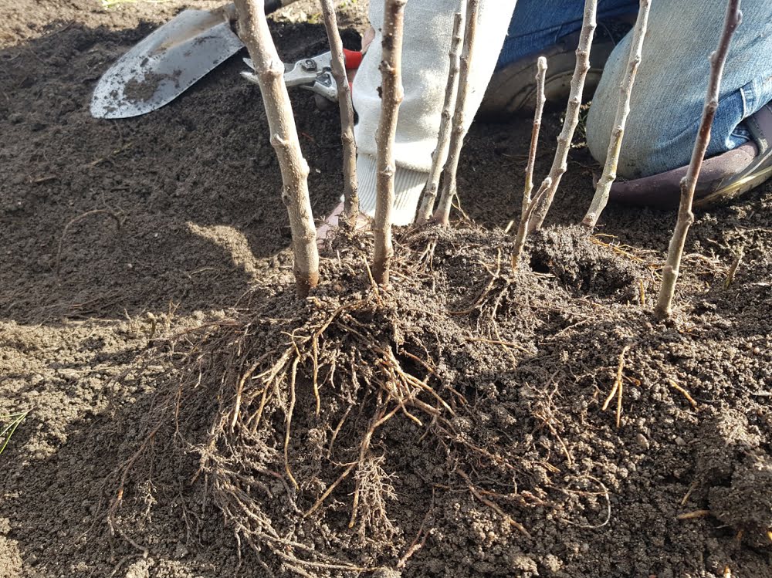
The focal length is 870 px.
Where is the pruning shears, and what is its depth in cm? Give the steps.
Pixel: (313, 72)
Edge pixels: (242, 76), (360, 63)
Span in pixels = √((360 - 242)² + (76 - 63)²) = 119 px
Physical span ≈ 11.8 cm
Depth = focal length · physical span / span in pixels = 870 · 11.8 / 119 = 86.3 cm
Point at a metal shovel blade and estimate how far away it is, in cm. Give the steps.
Pixel: (165, 64)
Edge pixels: (91, 113), (227, 22)
Span in pixels = √((227 - 91)² + (113 - 22)²) = 164 px
Physical span ≈ 17.9 cm
Depth = focal length · physical span / span in pixels = 870 · 17.9 / 164 = 95.0 cm
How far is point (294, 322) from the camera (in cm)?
57.6
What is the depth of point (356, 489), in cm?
55.1
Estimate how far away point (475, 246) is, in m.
0.63
